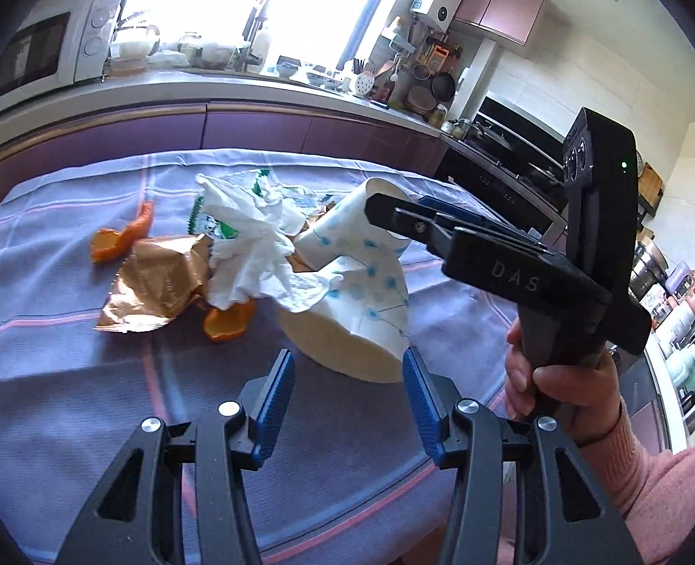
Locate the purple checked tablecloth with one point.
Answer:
(98, 398)

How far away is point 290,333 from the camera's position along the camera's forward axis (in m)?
0.171

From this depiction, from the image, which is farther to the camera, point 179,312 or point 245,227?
point 245,227

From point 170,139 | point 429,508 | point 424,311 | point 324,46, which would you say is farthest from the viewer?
point 324,46

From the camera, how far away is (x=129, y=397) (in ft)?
0.342

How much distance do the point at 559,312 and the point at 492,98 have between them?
2249 millimetres

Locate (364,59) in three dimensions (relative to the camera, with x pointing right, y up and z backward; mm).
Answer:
(101, 1377, -1306)

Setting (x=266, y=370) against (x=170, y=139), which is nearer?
(x=266, y=370)

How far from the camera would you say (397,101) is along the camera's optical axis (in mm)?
1717

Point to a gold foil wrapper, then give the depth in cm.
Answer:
[152, 281], 14.6 cm

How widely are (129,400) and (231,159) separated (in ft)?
1.045

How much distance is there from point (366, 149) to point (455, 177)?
2.643 feet

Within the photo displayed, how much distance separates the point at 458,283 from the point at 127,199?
0.373 metres

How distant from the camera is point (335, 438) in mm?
138

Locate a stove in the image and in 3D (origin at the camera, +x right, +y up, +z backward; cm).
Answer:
[504, 173], at (96.9, 67.7, -143.0)

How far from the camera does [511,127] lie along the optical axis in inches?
60.22

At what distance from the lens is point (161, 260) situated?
154mm

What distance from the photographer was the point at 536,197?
1397mm

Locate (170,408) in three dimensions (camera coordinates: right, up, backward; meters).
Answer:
(-0.092, -0.066, -0.113)

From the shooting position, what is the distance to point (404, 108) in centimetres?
180.1
